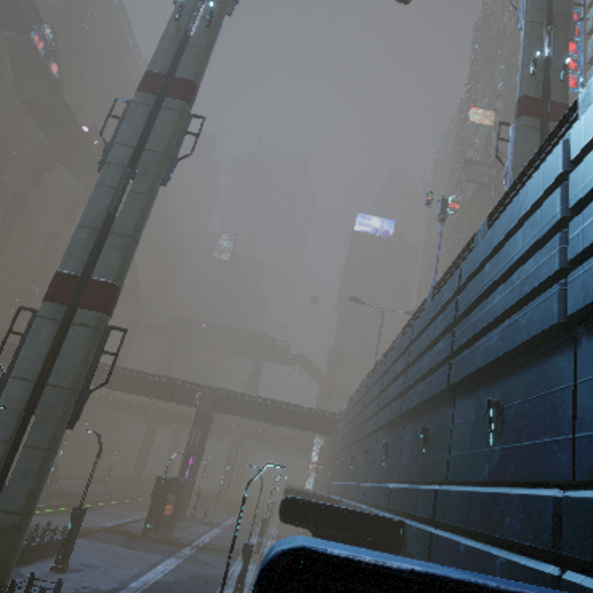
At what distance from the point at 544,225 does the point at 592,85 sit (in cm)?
283

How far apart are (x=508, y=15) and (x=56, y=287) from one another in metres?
73.0

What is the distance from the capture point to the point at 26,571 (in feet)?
72.7

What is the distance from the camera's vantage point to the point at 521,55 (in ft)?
72.4

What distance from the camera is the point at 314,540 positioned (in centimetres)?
395

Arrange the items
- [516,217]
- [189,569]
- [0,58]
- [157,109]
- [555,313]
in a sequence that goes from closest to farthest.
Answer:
[555,313] → [516,217] → [157,109] → [189,569] → [0,58]

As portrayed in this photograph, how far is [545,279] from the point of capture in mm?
8419

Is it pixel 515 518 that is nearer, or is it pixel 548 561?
pixel 548 561

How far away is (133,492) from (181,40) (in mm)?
69127

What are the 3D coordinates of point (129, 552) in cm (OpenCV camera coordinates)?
(-922, 1423, 3035)

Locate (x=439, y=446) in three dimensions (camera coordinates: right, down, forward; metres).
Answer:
(3.88, 3.96, 13.61)

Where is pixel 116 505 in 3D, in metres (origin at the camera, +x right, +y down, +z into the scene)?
(-20.51, 23.99, 62.49)

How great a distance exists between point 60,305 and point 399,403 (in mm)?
12443

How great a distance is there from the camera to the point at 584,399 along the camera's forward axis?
6.89 metres

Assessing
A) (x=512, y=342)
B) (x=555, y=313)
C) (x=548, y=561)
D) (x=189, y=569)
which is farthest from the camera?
(x=189, y=569)

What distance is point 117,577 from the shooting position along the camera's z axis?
2405 centimetres

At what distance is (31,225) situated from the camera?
82.1 metres

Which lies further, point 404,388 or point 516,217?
point 404,388

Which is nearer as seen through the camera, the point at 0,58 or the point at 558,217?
the point at 558,217

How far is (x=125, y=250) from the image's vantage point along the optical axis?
59.9 ft

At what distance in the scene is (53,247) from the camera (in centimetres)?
7671

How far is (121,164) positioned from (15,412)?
30.0 ft

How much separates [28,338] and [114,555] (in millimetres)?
16869
